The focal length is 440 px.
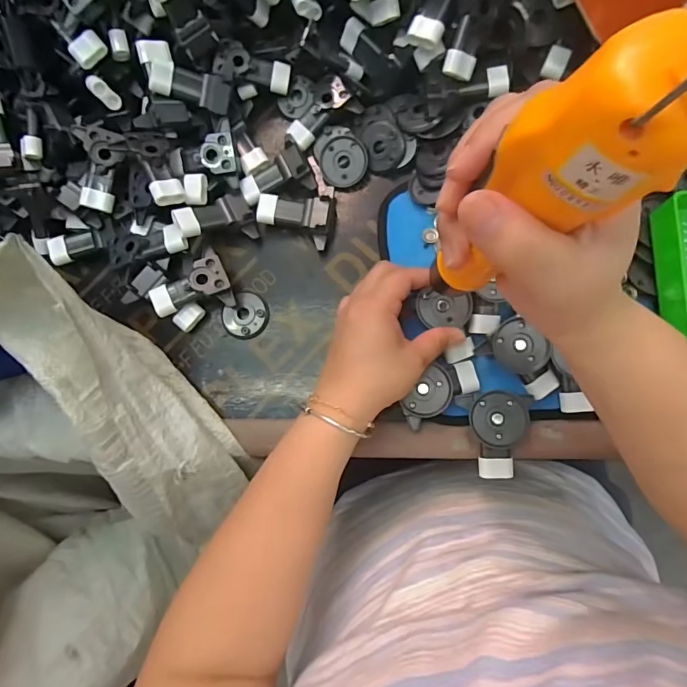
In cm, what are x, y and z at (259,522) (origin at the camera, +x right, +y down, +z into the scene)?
(-5.5, 11.8, 28.9)

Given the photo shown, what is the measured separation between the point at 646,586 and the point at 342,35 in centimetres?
48.8

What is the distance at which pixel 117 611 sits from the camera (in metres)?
0.549

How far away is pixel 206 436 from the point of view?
357 millimetres

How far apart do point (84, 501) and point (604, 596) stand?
0.623 metres

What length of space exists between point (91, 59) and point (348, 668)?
1.583 feet

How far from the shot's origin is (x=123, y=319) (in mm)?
410

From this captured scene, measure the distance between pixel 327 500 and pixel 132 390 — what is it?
167 mm

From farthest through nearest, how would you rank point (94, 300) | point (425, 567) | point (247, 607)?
point (94, 300) > point (425, 567) > point (247, 607)

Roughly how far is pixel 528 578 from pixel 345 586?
0.142 metres

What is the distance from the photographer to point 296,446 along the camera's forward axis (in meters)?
0.289

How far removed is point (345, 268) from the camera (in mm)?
391

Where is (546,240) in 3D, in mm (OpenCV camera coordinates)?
(70, -35, 151)

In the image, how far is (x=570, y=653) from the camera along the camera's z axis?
0.227m

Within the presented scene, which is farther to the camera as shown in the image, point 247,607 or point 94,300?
point 94,300

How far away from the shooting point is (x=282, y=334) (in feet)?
1.266

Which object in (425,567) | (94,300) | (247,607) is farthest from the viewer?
(94,300)

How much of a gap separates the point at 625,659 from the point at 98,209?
0.475 meters

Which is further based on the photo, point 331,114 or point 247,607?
point 331,114

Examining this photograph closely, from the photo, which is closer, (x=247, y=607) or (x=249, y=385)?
(x=247, y=607)

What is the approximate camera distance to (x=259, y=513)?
0.954 ft

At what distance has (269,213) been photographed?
0.383m

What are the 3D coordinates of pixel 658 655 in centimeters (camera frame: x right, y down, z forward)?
(15.8, 15.7, 22.1)
